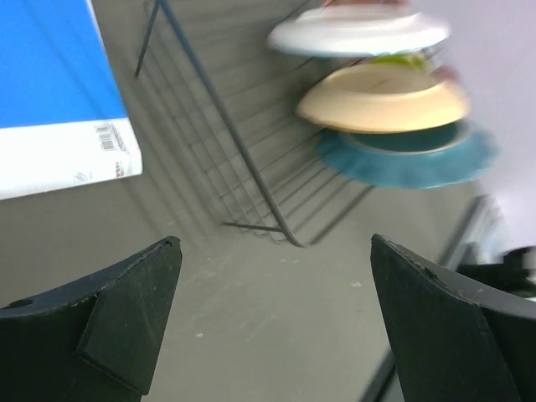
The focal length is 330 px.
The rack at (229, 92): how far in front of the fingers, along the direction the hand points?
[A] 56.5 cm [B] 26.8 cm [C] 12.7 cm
B
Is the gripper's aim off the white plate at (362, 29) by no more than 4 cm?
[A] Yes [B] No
B
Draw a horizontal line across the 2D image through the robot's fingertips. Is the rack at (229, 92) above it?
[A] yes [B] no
A
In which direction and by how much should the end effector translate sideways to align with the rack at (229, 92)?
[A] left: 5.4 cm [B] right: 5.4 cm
A
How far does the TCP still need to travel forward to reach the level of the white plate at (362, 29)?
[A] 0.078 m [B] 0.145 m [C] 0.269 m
C
